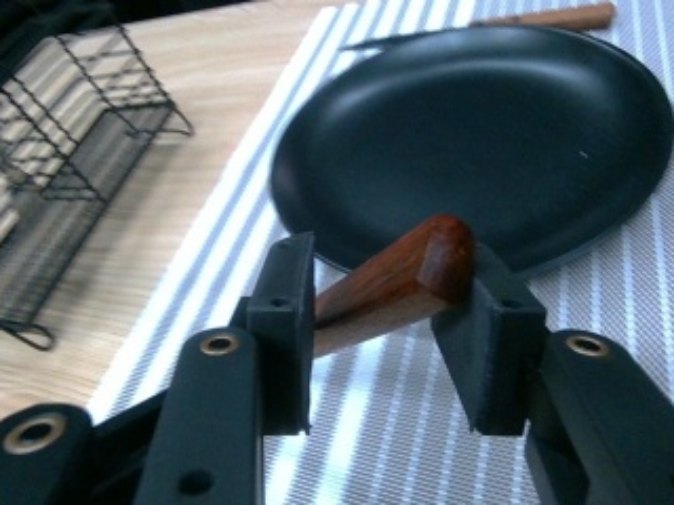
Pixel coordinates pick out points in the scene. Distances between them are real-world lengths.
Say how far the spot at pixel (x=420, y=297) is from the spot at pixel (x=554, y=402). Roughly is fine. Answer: 3 cm
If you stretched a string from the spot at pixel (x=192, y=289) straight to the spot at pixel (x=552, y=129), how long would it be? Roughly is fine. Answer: 23 cm
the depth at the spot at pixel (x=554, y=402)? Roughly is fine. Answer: 7 cm
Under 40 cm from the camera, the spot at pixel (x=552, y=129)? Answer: yes
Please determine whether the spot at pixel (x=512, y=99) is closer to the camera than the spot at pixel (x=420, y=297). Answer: no
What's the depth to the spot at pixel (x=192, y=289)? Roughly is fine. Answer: 28 cm
